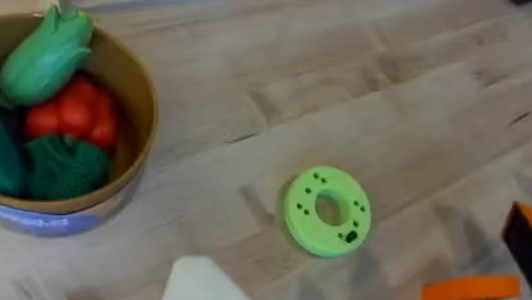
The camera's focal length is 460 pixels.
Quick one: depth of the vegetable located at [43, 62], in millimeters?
About 307 millimeters.
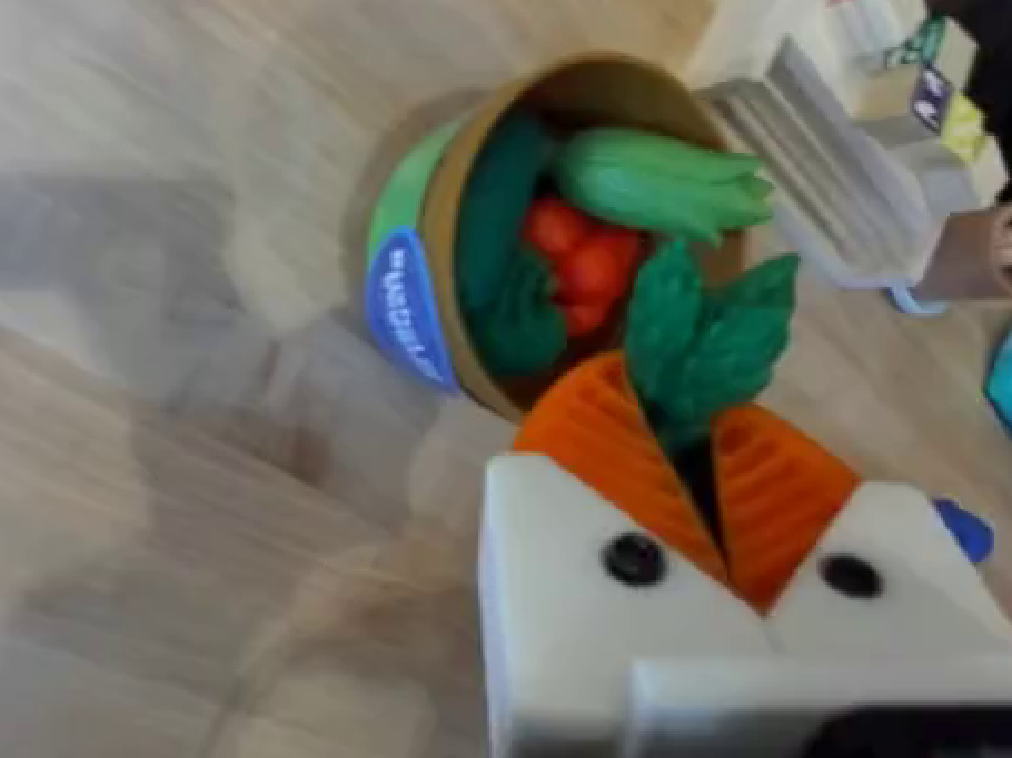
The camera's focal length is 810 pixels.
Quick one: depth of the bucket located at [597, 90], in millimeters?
About 302 millimeters.
